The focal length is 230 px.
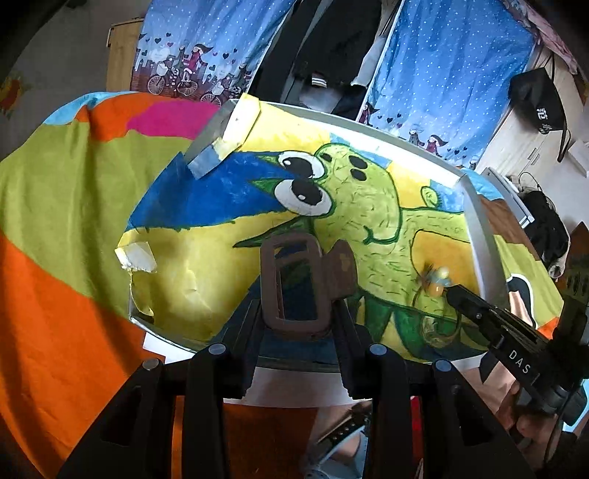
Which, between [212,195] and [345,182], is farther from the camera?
[345,182]

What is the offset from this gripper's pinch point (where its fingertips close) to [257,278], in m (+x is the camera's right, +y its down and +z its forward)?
(-0.028, -0.013, 0.031)

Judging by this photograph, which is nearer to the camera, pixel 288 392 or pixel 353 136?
pixel 288 392

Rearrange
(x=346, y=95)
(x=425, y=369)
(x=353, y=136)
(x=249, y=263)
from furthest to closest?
(x=346, y=95)
(x=353, y=136)
(x=249, y=263)
(x=425, y=369)

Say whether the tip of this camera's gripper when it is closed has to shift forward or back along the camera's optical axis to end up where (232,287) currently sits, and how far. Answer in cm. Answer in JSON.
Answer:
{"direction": "forward", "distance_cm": 2.6}

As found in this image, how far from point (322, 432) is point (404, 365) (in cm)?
12.7

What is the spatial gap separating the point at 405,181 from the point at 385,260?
0.12m

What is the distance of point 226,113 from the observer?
203 millimetres

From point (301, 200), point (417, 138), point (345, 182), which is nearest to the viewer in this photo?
point (301, 200)

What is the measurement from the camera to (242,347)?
79 millimetres

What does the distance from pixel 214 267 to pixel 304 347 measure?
85 mm

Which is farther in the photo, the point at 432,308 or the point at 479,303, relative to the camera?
the point at 432,308

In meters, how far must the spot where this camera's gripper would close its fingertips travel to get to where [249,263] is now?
0.06

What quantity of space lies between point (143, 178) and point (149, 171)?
0.034 ft

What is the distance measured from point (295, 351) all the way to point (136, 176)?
225 millimetres

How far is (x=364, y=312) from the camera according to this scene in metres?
0.17

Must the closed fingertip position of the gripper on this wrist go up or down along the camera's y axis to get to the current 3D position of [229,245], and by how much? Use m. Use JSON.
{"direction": "up", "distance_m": 0.037}

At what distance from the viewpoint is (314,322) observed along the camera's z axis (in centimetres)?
10.3

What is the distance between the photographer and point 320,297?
0.354ft

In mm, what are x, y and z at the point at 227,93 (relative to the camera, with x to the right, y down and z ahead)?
(-261, -590, 686)

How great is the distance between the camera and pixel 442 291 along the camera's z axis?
0.612 feet

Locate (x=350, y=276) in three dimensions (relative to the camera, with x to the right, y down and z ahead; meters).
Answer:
(0.027, 0.014, 0.108)

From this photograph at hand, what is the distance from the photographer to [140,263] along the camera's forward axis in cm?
10.9

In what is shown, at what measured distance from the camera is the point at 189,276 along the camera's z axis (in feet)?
0.50

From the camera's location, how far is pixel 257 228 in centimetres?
18.1

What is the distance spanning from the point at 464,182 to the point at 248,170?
30.6 centimetres

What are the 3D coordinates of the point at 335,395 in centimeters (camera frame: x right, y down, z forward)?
(2.9, 10.9, 14.0)
